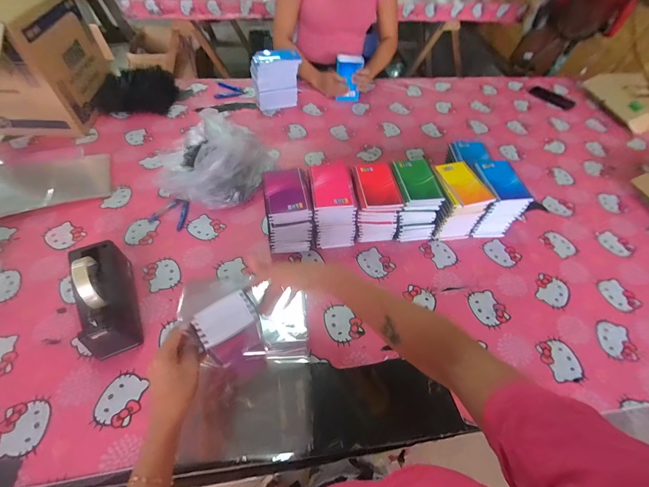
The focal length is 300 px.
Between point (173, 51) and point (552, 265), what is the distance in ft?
8.399

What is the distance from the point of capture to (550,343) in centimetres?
63.7

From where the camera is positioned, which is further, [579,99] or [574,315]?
[579,99]

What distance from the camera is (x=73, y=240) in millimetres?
719

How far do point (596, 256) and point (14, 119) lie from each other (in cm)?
171.5

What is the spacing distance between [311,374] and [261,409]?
109 millimetres

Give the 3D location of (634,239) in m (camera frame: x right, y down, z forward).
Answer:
(0.915, -0.011, 0.891)

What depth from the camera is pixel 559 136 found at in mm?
1229

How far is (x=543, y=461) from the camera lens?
0.783 feet

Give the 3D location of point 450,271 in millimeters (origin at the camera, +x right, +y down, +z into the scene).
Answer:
(303, 68, 727)

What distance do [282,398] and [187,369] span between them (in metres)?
0.197

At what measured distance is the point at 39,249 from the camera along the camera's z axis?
695mm

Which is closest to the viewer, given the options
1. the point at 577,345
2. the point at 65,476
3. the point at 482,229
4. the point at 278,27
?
the point at 65,476

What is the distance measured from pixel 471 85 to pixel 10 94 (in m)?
1.536

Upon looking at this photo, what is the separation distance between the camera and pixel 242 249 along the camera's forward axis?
0.730 metres

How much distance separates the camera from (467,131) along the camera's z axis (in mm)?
1121

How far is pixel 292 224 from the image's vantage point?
649 mm

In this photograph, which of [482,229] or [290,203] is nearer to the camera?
[290,203]

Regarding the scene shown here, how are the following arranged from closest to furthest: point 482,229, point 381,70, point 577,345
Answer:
point 577,345
point 482,229
point 381,70

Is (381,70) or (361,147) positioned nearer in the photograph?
(361,147)

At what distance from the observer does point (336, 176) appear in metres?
0.686

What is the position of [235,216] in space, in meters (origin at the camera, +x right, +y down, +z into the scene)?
(-0.231, -0.070, 0.787)

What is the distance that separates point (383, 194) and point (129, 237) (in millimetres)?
613
